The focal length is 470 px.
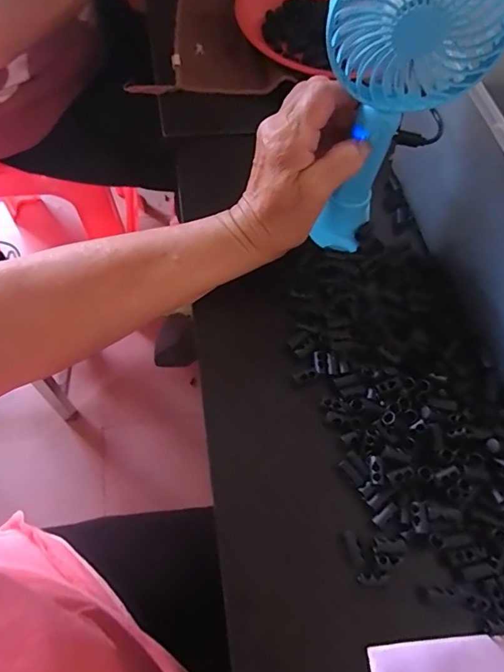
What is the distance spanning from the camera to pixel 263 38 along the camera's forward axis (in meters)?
0.511

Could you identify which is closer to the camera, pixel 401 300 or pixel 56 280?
pixel 56 280

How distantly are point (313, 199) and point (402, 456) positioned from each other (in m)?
0.179

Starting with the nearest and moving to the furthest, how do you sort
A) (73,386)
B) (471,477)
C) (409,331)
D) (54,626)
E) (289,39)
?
(54,626), (471,477), (409,331), (289,39), (73,386)

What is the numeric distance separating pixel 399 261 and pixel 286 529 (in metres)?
0.227

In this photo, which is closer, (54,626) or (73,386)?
(54,626)

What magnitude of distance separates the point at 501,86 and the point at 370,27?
0.328 meters

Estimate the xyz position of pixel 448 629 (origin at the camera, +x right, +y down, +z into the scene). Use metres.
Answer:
(0.114, 0.169, 0.282)

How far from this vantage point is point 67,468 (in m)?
1.069

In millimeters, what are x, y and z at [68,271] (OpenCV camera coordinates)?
(-126, -45, 316)

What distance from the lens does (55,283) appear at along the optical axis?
31.0 centimetres

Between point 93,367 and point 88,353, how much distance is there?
2.608 ft

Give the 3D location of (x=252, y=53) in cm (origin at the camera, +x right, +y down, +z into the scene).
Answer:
(0.1, -31.6, 50.7)

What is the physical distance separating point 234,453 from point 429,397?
5.54 inches

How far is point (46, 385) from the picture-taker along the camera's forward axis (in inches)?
40.70

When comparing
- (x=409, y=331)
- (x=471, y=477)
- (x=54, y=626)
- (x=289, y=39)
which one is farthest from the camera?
(x=289, y=39)

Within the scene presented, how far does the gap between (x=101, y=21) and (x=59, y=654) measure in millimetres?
844

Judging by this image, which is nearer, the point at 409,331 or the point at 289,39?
the point at 409,331

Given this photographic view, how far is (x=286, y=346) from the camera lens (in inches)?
13.70

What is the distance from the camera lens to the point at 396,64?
28.0cm

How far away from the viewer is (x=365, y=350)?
348 millimetres

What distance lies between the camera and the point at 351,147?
306mm

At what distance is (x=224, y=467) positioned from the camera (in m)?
0.324
